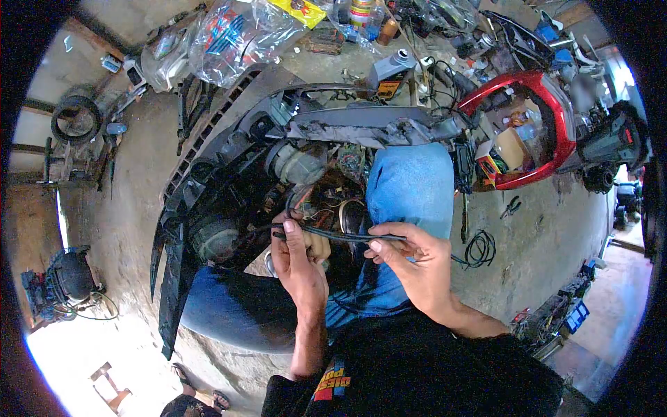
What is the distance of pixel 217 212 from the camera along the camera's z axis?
23.0cm

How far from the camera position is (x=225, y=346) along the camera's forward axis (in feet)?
2.389

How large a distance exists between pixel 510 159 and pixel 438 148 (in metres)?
0.659

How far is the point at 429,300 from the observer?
232 millimetres

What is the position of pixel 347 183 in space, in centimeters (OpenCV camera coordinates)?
(4.1, -7.8, 64.2)

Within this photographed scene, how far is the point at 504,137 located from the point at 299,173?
0.787m

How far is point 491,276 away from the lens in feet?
2.319

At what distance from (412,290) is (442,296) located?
0.145ft

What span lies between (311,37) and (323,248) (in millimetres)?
686

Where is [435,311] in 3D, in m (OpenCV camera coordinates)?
(0.134, 0.135, 0.236)

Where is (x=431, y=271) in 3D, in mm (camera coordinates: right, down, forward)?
(116, 72, 226)

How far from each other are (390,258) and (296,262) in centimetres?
11.5

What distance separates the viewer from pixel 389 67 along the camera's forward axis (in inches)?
17.92

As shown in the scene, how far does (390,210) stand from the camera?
0.919 feet

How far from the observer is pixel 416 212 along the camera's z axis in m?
0.257

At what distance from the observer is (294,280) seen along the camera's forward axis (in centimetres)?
25.1

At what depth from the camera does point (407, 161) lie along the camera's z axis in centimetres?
23.3
